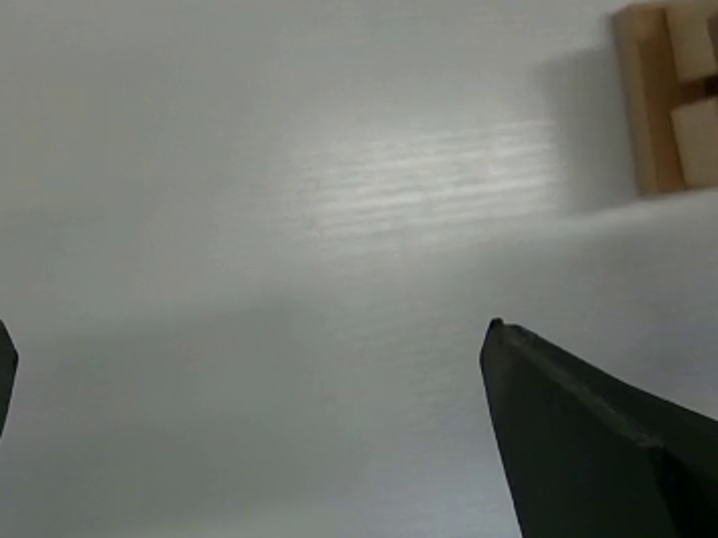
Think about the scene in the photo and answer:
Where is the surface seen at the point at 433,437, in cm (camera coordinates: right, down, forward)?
(2.8, 6.6, 31.6)

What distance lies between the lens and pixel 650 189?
0.318m

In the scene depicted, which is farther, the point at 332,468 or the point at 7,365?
the point at 332,468

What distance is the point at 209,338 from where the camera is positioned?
300mm

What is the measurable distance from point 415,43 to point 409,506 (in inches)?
7.09

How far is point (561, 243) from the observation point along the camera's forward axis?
1.051 feet

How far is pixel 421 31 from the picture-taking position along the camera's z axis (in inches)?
12.10

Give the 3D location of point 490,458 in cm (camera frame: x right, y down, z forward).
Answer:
(5.1, 7.4, 32.0)

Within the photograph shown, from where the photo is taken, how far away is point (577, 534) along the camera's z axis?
10.7 cm

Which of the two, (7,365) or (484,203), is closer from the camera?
(7,365)

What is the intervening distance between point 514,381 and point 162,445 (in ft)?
0.661

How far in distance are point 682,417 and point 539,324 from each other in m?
0.223

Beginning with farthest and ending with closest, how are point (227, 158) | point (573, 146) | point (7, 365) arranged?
point (573, 146)
point (227, 158)
point (7, 365)

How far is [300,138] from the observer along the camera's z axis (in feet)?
0.991

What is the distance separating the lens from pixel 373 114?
0.306 m

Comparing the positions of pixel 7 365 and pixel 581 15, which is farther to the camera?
pixel 581 15

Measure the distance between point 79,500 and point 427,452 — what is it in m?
0.135

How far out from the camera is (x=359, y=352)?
31.0 centimetres

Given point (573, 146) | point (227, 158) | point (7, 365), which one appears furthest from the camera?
point (573, 146)

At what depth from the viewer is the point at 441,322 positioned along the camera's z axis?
0.314 meters

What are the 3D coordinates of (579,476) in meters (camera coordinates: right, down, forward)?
(0.028, 0.027, 0.106)

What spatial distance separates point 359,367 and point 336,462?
0.038m

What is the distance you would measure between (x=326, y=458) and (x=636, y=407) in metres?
0.220
